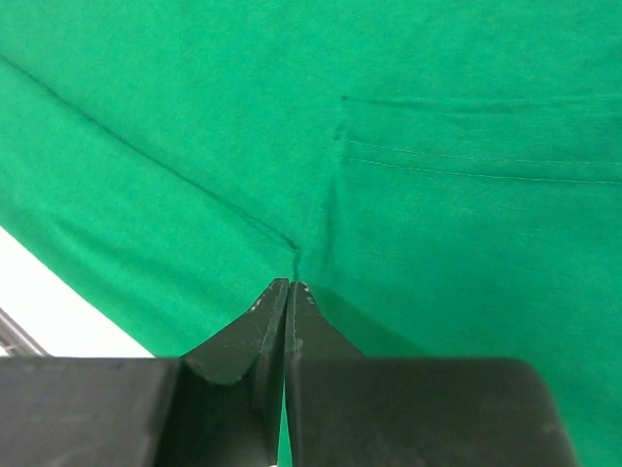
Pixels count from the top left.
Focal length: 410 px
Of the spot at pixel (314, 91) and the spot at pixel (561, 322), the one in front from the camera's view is the spot at pixel (561, 322).
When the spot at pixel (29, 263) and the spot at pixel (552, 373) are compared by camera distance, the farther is the spot at pixel (29, 263).
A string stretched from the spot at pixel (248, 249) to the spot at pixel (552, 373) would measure 13.3 cm.
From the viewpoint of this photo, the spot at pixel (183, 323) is 22.9 cm away.
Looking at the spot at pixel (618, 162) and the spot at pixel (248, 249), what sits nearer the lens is the spot at pixel (618, 162).
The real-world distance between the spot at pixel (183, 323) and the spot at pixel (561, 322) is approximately 18.2 cm.
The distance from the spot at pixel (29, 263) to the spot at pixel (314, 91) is 24.1 cm.
